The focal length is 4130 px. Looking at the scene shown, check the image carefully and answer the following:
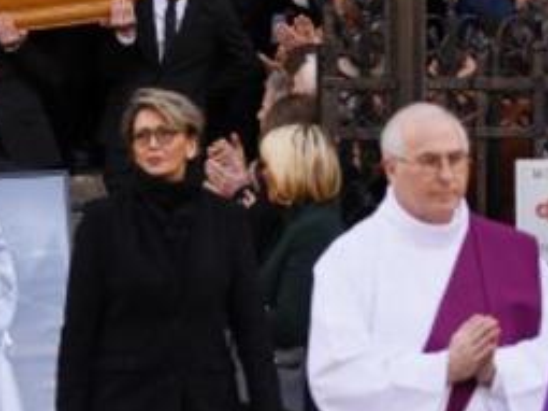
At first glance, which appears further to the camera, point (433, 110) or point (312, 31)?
point (312, 31)

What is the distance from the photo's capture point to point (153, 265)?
42.0 ft

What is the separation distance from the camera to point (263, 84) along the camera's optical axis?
1693 cm

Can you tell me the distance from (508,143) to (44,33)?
365cm

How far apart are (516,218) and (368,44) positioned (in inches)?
29.2

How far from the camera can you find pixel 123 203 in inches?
507

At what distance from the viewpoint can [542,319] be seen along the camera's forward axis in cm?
1142

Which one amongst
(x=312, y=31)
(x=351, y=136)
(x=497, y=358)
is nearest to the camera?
(x=497, y=358)

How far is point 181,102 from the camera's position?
1285 cm

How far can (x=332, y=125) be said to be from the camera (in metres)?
13.2

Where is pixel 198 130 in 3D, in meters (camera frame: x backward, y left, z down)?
(-12.98, 0.24, -0.24)

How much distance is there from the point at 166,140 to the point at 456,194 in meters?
1.72

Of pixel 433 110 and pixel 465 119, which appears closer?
pixel 433 110

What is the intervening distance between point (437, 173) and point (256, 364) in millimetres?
1658

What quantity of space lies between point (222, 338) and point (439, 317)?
1687 millimetres

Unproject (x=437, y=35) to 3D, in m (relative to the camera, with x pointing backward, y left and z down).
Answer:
(-13.94, -0.55, -0.57)

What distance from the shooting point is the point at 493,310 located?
11338 millimetres

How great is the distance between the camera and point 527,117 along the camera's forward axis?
13.6m

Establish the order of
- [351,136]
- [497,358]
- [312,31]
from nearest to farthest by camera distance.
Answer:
[497,358], [351,136], [312,31]

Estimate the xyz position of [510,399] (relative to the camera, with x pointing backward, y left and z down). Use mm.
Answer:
(-11256, -643, 526)

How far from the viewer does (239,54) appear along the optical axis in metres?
16.8

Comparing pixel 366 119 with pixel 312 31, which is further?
pixel 312 31

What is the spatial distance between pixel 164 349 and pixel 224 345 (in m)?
0.22
